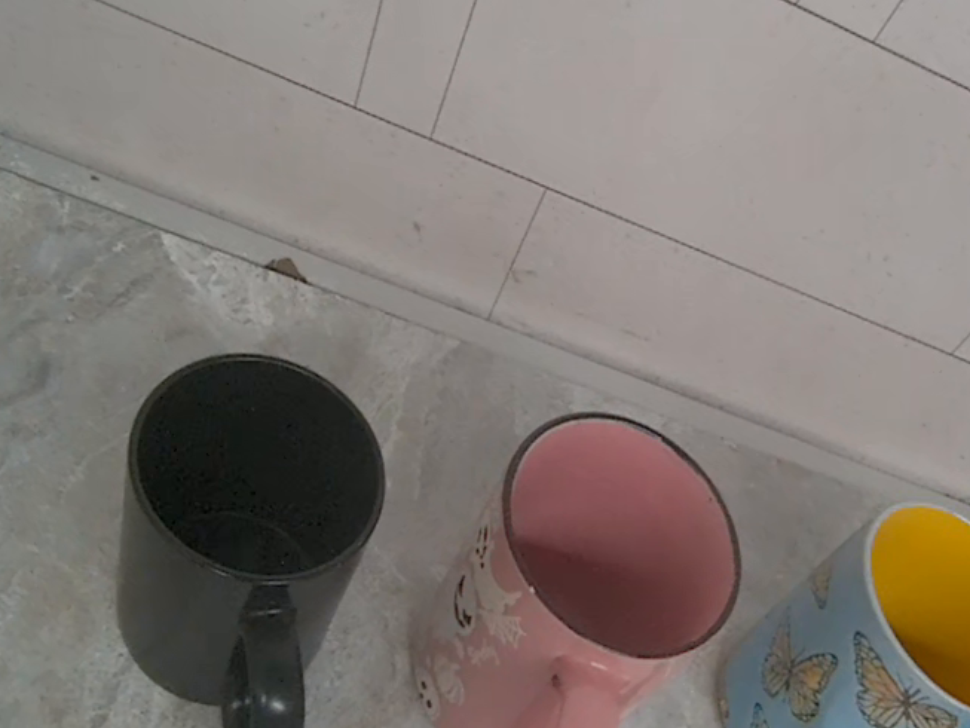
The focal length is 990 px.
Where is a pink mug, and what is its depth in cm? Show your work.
Pixel: (581, 633)
Edges: (470, 546), (662, 681)
Span in the image = √((662 - 470)² + (681 - 546)²) = 235 px
Real span ≈ 7.4 cm
Depth = focal length · real span / span in the image = 990 · 7.4 / 235 = 31.2 cm
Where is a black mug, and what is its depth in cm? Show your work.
Pixel: (254, 453)
Edges: (181, 696), (291, 363)
Span in the image = √((291 - 181)² + (696 - 363)²) = 351 px
Real span ≈ 11.7 cm
Depth = focal length · real span / span in the image = 990 · 11.7 / 351 = 33.0 cm
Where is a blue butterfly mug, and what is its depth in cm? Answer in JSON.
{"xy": [889, 676], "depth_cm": 35.9}
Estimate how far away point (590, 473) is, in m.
0.361
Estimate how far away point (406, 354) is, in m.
0.492
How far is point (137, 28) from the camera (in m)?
0.449
